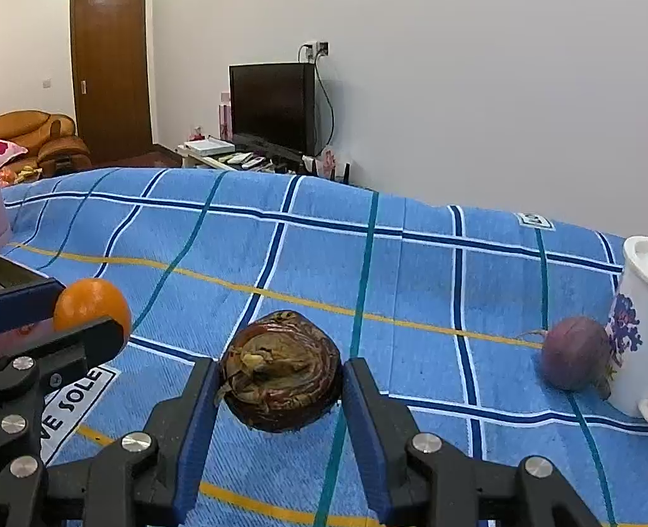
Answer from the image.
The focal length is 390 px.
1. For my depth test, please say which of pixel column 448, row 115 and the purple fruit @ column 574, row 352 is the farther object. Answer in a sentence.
Seen from the camera, of pixel column 448, row 115 and the purple fruit @ column 574, row 352 the further one is pixel column 448, row 115.
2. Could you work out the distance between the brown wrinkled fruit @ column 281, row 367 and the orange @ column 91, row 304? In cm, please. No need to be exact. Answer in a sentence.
The distance of the brown wrinkled fruit @ column 281, row 367 from the orange @ column 91, row 304 is about 9 cm.
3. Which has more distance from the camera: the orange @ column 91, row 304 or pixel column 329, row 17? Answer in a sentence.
Comparing pixel column 329, row 17 with the orange @ column 91, row 304, the object at greater depth is pixel column 329, row 17.
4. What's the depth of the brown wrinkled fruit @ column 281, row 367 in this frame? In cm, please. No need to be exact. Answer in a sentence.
The distance between the lens and the brown wrinkled fruit @ column 281, row 367 is 11 cm.
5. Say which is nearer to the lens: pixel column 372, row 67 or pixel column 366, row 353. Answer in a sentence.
Weighing pixel column 372, row 67 against pixel column 366, row 353 for camera distance, the nearer is pixel column 366, row 353.
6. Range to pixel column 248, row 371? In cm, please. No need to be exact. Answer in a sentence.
The camera is separated from pixel column 248, row 371 by 11 cm.
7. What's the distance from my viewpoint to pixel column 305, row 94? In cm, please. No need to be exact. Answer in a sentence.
In this image, the depth of pixel column 305, row 94 is roughly 162 cm.
